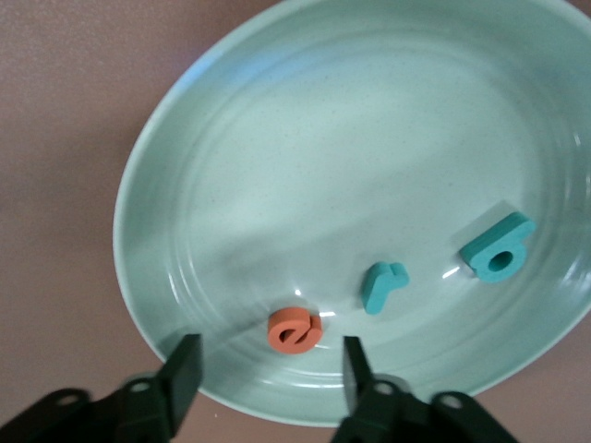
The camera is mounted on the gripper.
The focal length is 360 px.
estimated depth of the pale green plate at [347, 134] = 5.2 inches
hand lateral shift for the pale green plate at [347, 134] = right by 1.1 inches
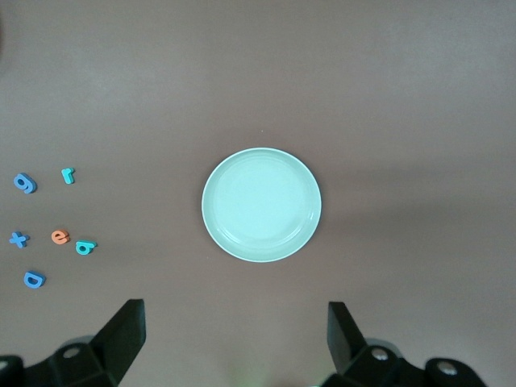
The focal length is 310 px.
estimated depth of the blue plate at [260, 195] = 21.0 inches
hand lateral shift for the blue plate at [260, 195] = right by 0.6 inches
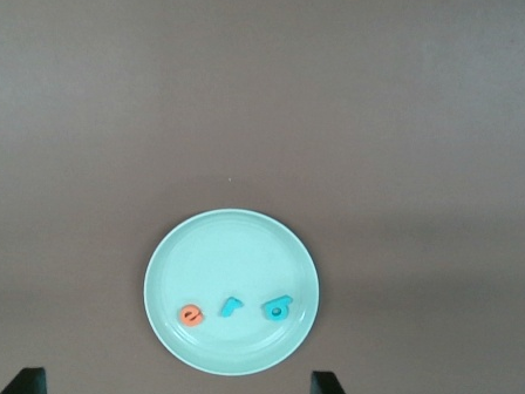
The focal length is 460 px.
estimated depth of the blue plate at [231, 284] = 20.9 inches
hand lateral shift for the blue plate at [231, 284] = right by 1.4 inches
